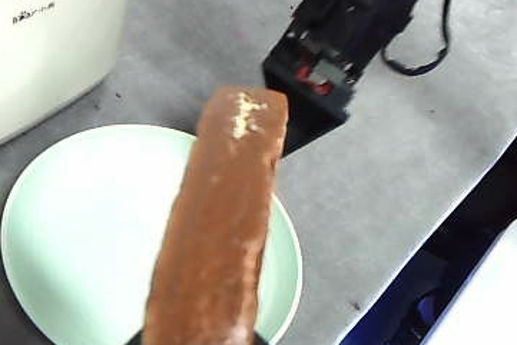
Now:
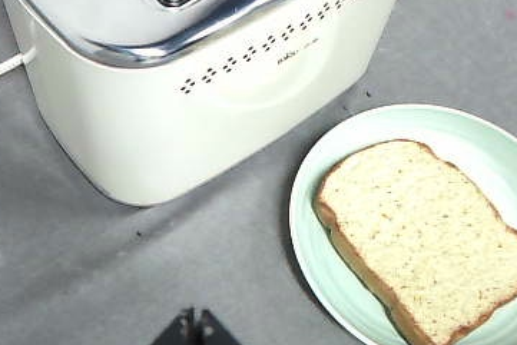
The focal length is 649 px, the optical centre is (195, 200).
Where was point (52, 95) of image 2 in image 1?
out of view
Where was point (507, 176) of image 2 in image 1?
hidden
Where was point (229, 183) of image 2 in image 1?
out of view
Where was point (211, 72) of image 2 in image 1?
out of view
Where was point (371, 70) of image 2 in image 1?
[119, 73]
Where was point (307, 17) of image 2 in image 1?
out of view
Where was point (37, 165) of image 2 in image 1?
out of view
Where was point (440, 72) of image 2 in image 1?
[182, 78]
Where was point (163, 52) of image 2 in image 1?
out of view
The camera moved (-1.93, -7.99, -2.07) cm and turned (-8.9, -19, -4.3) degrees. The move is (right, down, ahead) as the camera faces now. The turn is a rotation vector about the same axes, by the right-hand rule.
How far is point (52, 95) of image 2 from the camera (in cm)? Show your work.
Match in image 1: out of view, so can't triangulate
Estimated depth: about 40.4 cm
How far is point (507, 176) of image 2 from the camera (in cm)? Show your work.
Match in image 1: hidden, so can't triangulate
Estimated depth: about 48.9 cm
